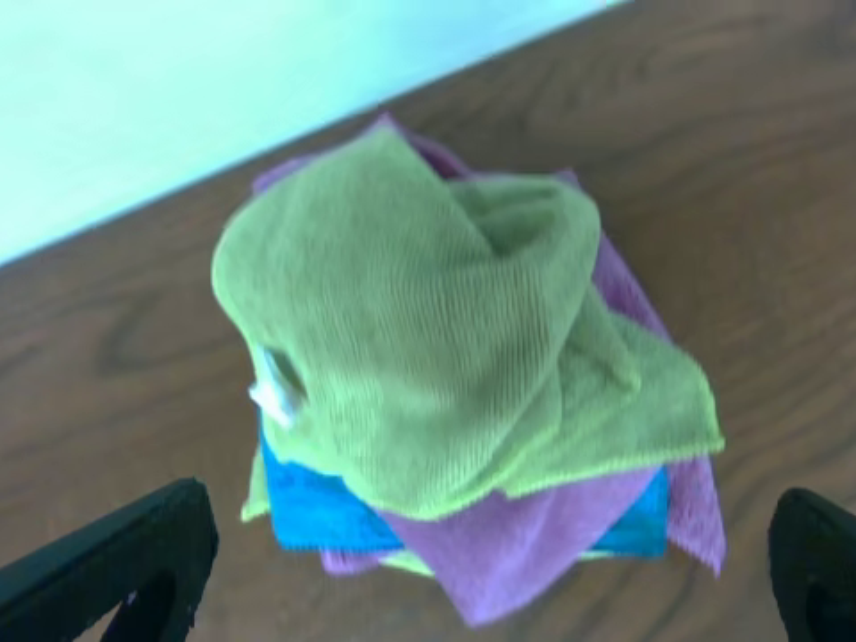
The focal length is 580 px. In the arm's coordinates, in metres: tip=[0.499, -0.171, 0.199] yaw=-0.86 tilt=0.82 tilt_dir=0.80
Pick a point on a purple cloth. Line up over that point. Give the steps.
Purple cloth: pixel (519, 535)
Where the gripper would land: (521, 544)
Error right in the image ~ 0.000 m
Error up in the image ~ 0.003 m
Image right, in the arm's axes = (cos(yaw), sin(yaw)) = (cos(-0.86), sin(-0.86)) = (0.652, -0.758)
Image up, in the arm's axes = (-sin(yaw), cos(yaw)) = (0.758, 0.652)
Move = error right * image right + error up * image up = 0.000 * (0.652, -0.758) + 0.003 * (0.758, 0.652) = (0.002, 0.002) m
Goal = tip + move = (0.499, -0.171) + (0.002, 0.002) = (0.501, -0.169) m
Distance to move = sqrt(0.002**2 + 0.002**2) = 0.003 m
Lined up already (within 0.02 m)? 0.003 < 0.02, so yes
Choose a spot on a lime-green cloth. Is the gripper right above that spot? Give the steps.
Lime-green cloth: pixel (439, 321)
Where the gripper would land: (521, 544)
Error right in the image ~ -0.023 m
Error up in the image ~ 0.067 m
Image right, in the arm's axes = (cos(yaw), sin(yaw)) = (cos(-0.86), sin(-0.86)) = (0.652, -0.758)
Image up, in the arm's axes = (-sin(yaw), cos(yaw)) = (0.758, 0.652)
Move = error right * image right + error up * image up = -0.023 * (0.652, -0.758) + 0.067 * (0.758, 0.652) = (0.036, 0.061) m
Goal = tip + move = (0.499, -0.171) + (0.036, 0.061) = (0.535, -0.110) m
Distance to move = sqrt(0.036**2 + 0.061**2) = 0.071 m
Lined up (within 0.02 m)? 0.071 >= 0.02, so no
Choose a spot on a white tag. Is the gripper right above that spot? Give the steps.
White tag: pixel (273, 384)
Where the gripper would land: (521, 544)
Error right in the image ~ -0.098 m
Error up in the image ~ 0.059 m
Image right, in the arm's axes = (cos(yaw), sin(yaw)) = (cos(-0.86), sin(-0.86)) = (0.652, -0.758)
Image up, in the arm's axes = (-sin(yaw), cos(yaw)) = (0.758, 0.652)
Move = error right * image right + error up * image up = -0.098 * (0.652, -0.758) + 0.059 * (0.758, 0.652) = (-0.019, 0.113) m
Goal = tip + move = (0.499, -0.171) + (-0.019, 0.113) = (0.480, -0.058) m
Distance to move = sqrt((-0.019)**2 + 0.113**2) = 0.115 m
Lined up (within 0.02 m)? 0.115 >= 0.02, so no
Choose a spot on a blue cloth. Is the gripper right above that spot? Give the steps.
Blue cloth: pixel (318, 509)
Where the gripper would land: (521, 544)
Error right in the image ~ -0.093 m
Error up in the image ~ 0.014 m
Image right, in the arm's axes = (cos(yaw), sin(yaw)) = (cos(-0.86), sin(-0.86)) = (0.652, -0.758)
Image up, in the arm's axes = (-sin(yaw), cos(yaw)) = (0.758, 0.652)
Move = error right * image right + error up * image up = -0.093 * (0.652, -0.758) + 0.014 * (0.758, 0.652) = (-0.050, 0.080) m
Goal = tip + move = (0.499, -0.171) + (-0.050, 0.080) = (0.449, -0.091) m
Distance to move = sqrt((-0.050)**2 + 0.080**2) = 0.094 m
Lined up (within 0.02 m)? 0.094 >= 0.02, so no
